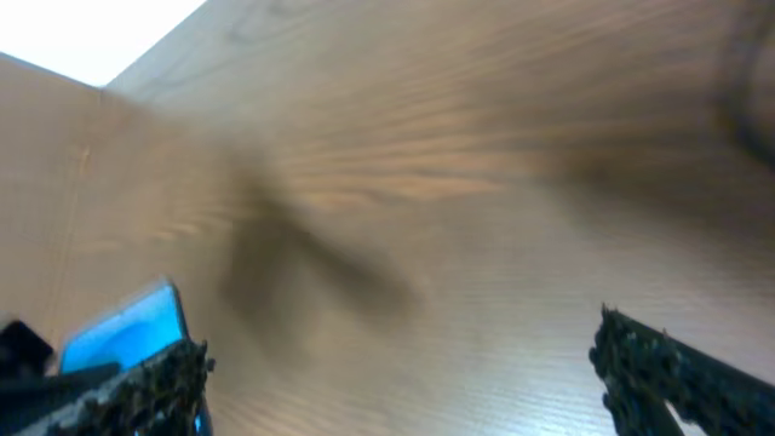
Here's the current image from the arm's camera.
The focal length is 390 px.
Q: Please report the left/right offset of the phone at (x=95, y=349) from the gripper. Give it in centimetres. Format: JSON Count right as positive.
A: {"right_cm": -17.4}
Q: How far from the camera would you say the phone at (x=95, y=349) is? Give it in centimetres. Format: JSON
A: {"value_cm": 23.4}
